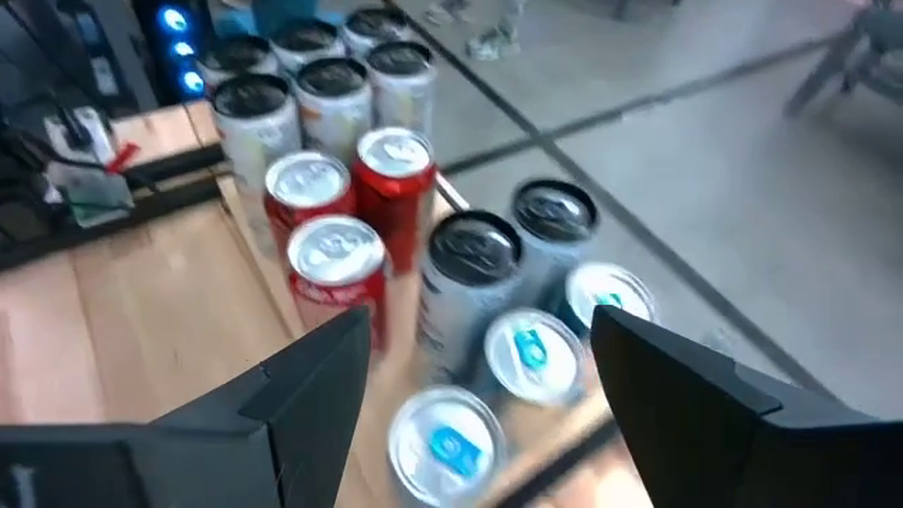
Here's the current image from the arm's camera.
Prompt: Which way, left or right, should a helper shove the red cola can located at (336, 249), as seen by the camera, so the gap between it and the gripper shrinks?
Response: right

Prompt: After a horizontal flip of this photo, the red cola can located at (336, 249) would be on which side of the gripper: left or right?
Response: right

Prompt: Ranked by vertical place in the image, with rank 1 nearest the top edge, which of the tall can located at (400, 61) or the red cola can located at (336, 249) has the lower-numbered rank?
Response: the tall can

